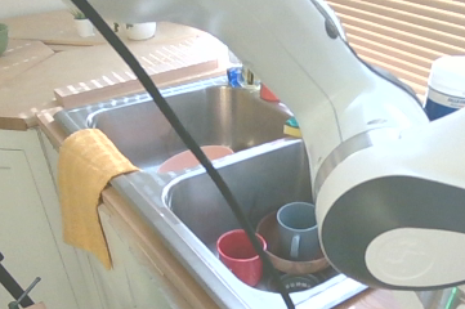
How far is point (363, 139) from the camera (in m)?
0.31
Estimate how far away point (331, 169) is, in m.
0.32
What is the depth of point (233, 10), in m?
0.30
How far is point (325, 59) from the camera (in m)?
0.35
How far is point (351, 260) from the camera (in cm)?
30.1
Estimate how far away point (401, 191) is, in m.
0.28
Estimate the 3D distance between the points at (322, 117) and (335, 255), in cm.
11.5
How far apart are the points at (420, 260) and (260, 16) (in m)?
0.18
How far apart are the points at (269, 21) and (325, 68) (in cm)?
5.3
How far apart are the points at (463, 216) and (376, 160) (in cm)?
5.7
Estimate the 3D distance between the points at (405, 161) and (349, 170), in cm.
3.2
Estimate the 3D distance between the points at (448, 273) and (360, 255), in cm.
5.4
